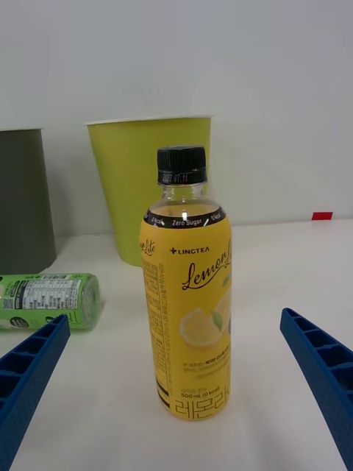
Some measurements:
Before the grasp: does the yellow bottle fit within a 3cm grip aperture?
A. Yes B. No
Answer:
B
